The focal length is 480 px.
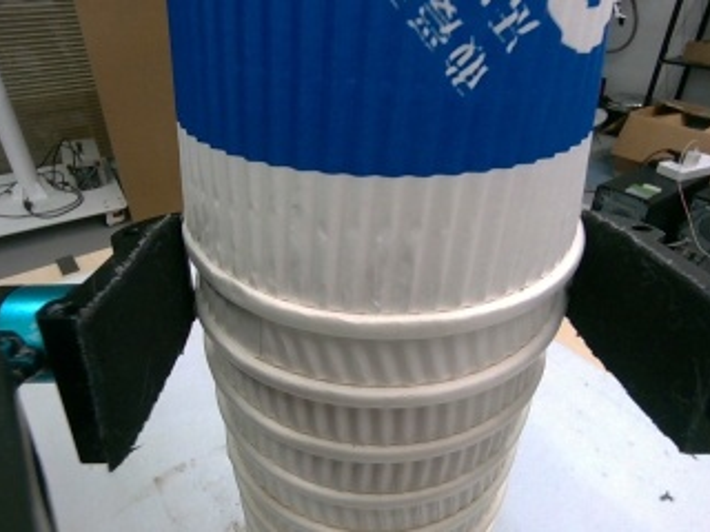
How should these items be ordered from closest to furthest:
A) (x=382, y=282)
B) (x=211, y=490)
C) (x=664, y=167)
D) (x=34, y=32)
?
1. (x=382, y=282)
2. (x=211, y=490)
3. (x=664, y=167)
4. (x=34, y=32)

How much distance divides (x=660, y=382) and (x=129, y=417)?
0.086 m

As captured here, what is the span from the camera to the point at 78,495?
13.12 inches

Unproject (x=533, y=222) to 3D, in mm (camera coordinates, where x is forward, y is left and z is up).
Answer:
(65, -24, 6)

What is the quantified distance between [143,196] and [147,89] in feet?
1.338

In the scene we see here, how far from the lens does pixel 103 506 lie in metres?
0.326

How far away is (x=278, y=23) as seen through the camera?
5.1cm

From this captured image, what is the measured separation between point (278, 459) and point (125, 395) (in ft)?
0.095

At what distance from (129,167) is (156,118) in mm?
212

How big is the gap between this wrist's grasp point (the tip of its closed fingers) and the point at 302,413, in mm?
42

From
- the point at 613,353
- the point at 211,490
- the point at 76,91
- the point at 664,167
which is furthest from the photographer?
the point at 76,91

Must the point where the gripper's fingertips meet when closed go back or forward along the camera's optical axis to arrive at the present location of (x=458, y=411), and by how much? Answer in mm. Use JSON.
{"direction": "back", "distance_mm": 37}

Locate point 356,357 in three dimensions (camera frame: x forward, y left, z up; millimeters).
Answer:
(68, 0, -13)

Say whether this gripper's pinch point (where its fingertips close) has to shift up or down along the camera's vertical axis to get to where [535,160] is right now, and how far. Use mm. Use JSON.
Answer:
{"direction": "up", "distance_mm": 19}

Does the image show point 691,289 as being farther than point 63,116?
No

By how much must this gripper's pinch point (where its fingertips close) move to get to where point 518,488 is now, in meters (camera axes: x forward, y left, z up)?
(0.230, -0.109, -0.151)

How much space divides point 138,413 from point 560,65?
8.0cm

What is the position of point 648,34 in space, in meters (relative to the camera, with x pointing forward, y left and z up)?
(2.983, -1.798, 1.422)

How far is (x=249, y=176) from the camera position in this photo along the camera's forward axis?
60 millimetres

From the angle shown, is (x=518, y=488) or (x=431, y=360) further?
(x=518, y=488)

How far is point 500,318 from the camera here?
0.068 meters

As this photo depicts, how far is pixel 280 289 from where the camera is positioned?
0.065m

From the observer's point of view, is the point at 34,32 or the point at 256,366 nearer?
the point at 256,366

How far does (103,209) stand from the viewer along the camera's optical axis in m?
1.924

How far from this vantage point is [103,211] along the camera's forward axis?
191.5 cm

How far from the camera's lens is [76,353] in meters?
0.065

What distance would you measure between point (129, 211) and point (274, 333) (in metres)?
2.110
